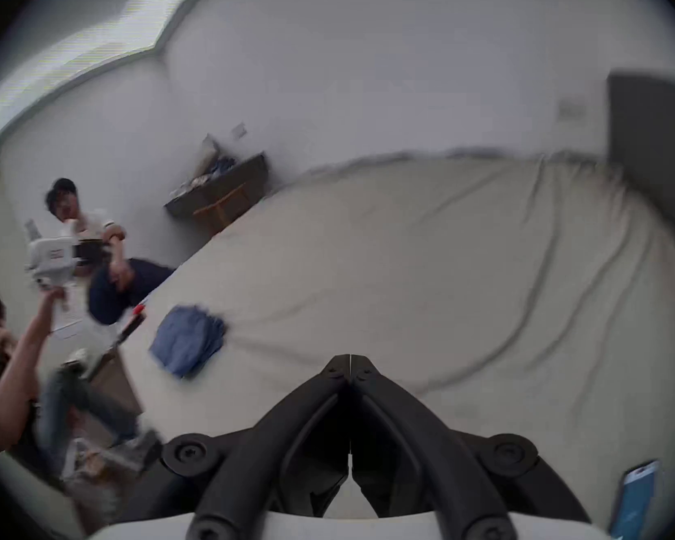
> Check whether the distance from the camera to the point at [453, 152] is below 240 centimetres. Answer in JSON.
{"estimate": true}
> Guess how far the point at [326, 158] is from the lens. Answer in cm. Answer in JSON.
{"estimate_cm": 142.2}
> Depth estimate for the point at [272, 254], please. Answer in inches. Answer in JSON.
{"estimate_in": 29.0}
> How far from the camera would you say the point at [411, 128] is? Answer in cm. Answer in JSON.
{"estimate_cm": 104.8}
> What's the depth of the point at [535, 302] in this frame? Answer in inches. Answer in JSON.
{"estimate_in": 12.2}
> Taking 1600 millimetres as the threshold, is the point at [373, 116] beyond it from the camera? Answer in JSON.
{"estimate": false}
